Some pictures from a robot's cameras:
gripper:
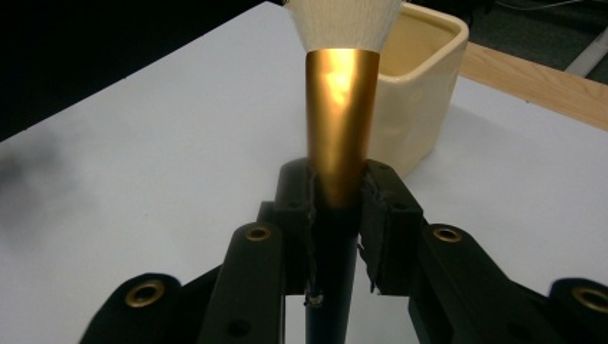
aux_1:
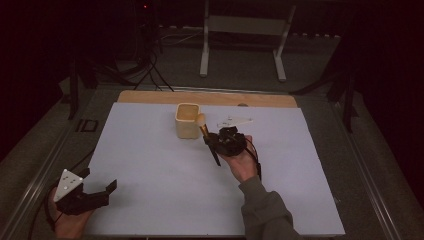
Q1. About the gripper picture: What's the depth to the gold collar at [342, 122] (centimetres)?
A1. Around 8.5 centimetres

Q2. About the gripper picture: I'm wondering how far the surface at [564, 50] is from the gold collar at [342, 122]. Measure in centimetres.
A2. Around 170.0 centimetres

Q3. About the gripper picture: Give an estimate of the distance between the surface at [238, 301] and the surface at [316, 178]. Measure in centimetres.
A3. Around 4.7 centimetres

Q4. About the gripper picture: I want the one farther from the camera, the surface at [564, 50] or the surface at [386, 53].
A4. The surface at [564, 50]

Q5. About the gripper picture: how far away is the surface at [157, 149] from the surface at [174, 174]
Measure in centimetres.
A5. Around 4.5 centimetres

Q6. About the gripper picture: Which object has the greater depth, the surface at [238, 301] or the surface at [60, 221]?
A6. The surface at [60, 221]

